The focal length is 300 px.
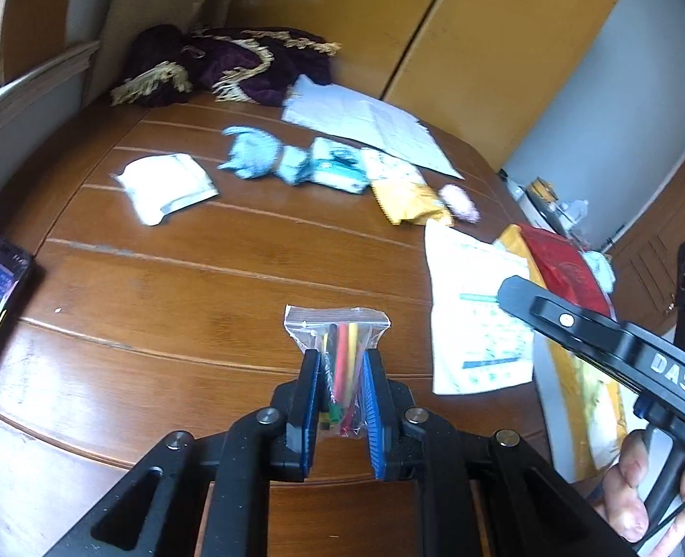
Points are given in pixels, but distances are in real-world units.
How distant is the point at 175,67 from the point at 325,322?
0.372 meters

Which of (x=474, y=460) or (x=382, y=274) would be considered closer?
(x=474, y=460)

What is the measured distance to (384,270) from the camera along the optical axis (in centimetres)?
24.8

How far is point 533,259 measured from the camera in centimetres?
27.7

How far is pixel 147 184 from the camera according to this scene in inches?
7.62

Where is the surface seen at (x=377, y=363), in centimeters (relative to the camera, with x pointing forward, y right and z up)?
(10.7, 1.3, -3.1)

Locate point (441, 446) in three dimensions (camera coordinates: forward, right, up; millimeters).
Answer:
(65, 25, -43)

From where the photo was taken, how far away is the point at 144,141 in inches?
9.21

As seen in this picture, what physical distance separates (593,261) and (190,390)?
43.2 cm

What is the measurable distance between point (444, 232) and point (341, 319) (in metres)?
0.073

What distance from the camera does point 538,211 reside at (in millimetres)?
1038

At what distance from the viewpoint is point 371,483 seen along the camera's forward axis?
14.1cm

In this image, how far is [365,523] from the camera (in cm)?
12.4

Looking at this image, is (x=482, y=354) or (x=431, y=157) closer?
(x=482, y=354)

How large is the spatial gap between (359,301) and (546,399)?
0.692 ft

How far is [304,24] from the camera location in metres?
0.456

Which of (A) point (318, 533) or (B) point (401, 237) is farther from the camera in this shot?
(B) point (401, 237)

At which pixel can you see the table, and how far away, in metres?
[161,303], 0.156 metres
